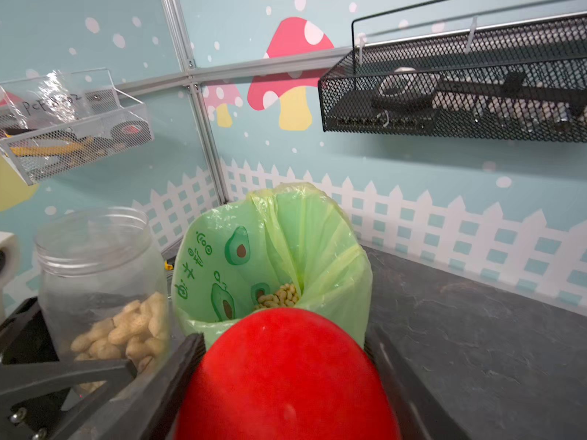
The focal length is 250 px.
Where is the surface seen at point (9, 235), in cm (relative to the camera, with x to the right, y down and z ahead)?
(-18.8, 1.0, 15.1)

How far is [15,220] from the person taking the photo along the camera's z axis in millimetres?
499

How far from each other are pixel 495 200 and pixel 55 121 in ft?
2.902

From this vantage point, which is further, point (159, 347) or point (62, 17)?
point (62, 17)

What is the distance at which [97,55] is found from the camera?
55.2 cm

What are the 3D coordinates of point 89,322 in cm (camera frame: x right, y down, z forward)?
(-14.5, 6.8, 16.7)

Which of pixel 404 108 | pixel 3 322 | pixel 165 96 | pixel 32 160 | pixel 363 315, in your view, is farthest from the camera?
pixel 165 96

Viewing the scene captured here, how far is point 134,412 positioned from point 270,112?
70.5 cm

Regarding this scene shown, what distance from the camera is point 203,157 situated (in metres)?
0.873

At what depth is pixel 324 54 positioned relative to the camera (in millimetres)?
519

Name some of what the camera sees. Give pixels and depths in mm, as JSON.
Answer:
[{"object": "red lid", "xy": [285, 373], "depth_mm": 82}]

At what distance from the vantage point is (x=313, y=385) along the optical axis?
8.1 cm

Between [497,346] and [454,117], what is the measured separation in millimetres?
371

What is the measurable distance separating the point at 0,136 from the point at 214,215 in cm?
39.1

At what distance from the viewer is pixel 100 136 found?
47.0 cm

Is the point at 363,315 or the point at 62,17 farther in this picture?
the point at 62,17

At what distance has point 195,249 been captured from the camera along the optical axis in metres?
0.338

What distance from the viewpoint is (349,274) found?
0.884 feet
